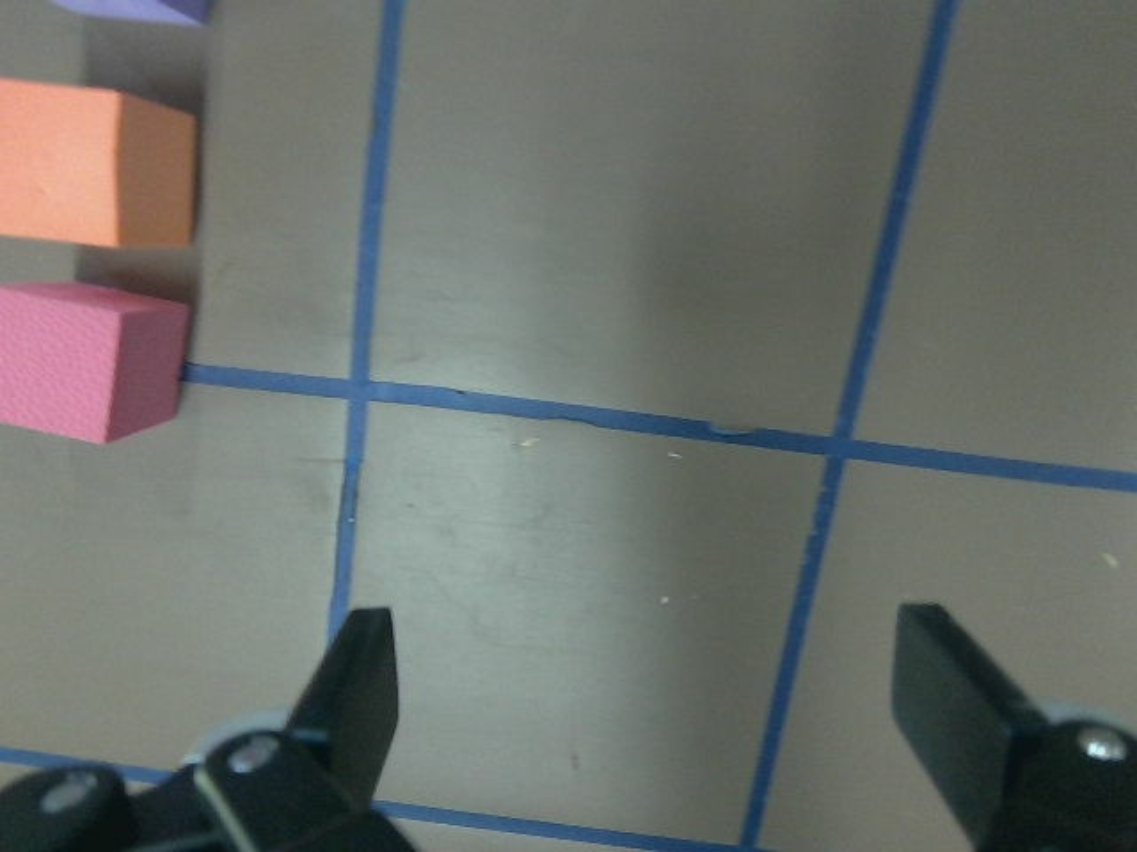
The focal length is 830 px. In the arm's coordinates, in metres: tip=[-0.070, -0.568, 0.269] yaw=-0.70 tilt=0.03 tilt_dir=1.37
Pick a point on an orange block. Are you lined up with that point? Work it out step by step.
Orange block: pixel (96, 160)
Where the gripper would land: (625, 409)
Gap right in the picture ≈ -0.214 m
Gap up in the picture ≈ 0.114 m
Picture right, in the arm's axes = (cos(yaw), sin(yaw)) = (cos(-0.70), sin(-0.70)) = (0.765, -0.644)
Picture up, in the arm's axes = (-sin(yaw), cos(yaw)) = (0.644, 0.765)
Move = gap right · picture right + gap up · picture up = -0.214 · (0.765, -0.644) + 0.114 · (0.644, 0.765) = (-0.090, 0.225) m
Target = tip + move = (-0.070, -0.568) + (-0.090, 0.225) = (-0.160, -0.343) m
Distance to move = √((-0.090)² + 0.225²) = 0.242 m
Lined up (within 0.02 m)? 0.242 ≥ 0.02, so no
